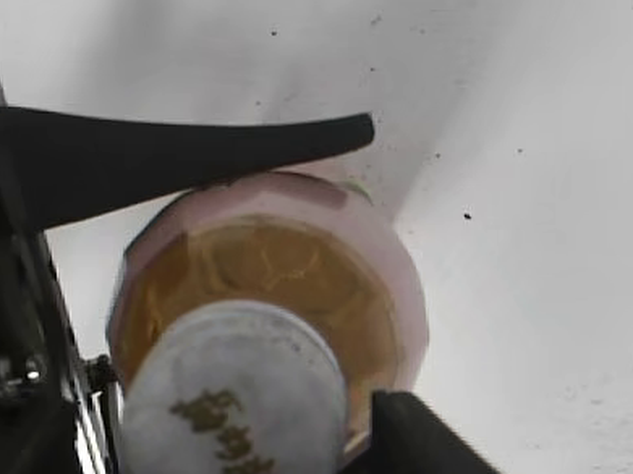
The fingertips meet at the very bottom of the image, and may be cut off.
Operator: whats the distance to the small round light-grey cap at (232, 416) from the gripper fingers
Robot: 0.036 meters
